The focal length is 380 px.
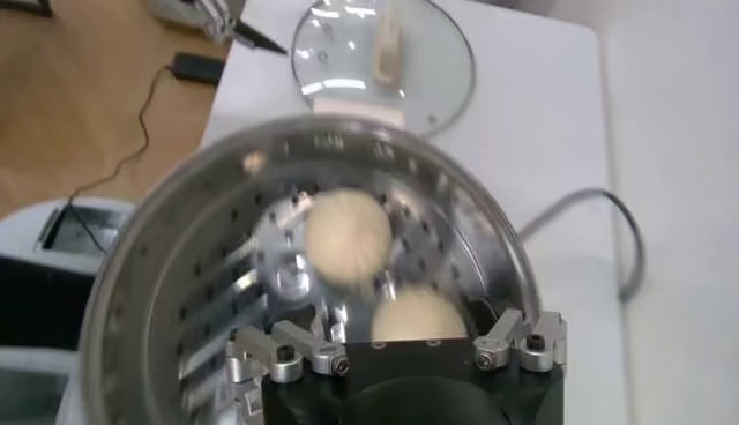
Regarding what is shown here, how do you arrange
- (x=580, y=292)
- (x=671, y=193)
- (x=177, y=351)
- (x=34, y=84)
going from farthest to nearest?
(x=34, y=84), (x=580, y=292), (x=671, y=193), (x=177, y=351)

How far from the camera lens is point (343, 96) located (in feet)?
1.78

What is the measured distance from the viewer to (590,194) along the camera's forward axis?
559mm

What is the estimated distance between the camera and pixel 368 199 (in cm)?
31.9

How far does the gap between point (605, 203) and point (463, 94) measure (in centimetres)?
26.5

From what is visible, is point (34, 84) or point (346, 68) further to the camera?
point (34, 84)

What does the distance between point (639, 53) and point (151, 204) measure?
666 mm

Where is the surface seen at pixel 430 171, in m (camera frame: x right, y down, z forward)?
(0.046, -0.039, 0.309)

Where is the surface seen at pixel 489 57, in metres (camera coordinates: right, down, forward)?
(0.184, -0.258, 0.602)

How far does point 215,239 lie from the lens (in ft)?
1.07

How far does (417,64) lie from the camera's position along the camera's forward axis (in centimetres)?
57.4

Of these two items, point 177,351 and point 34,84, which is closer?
point 177,351

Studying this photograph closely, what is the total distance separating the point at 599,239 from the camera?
54.0 cm

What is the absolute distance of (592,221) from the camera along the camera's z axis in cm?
54.7

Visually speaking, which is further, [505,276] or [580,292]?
[580,292]

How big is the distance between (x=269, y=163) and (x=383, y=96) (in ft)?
0.93

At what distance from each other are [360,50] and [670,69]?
421 millimetres

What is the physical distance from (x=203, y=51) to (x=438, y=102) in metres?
1.26

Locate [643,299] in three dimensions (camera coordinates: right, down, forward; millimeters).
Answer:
(342, 101, 476)

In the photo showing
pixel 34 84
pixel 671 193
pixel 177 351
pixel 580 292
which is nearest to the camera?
pixel 177 351

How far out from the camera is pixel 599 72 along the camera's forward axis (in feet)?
2.06

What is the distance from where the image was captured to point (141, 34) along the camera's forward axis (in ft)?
4.75

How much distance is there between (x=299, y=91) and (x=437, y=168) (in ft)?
1.06
